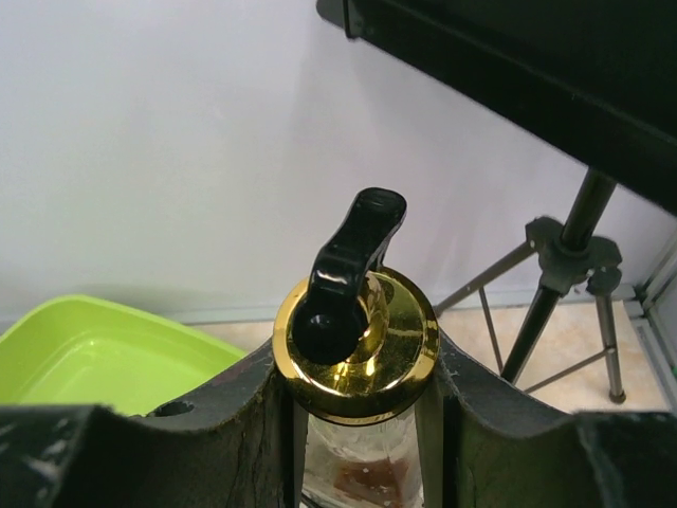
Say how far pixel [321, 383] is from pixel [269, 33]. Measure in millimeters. 364 millimeters
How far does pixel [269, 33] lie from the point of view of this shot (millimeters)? 389 millimeters
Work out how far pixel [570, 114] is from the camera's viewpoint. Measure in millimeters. 199 millimeters
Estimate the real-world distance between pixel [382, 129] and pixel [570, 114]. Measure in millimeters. 273 millimeters
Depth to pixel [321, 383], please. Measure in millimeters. 97 millimeters
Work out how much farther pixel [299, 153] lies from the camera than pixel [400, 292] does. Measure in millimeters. 372 millimeters
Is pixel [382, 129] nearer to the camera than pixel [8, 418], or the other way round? Pixel [8, 418]
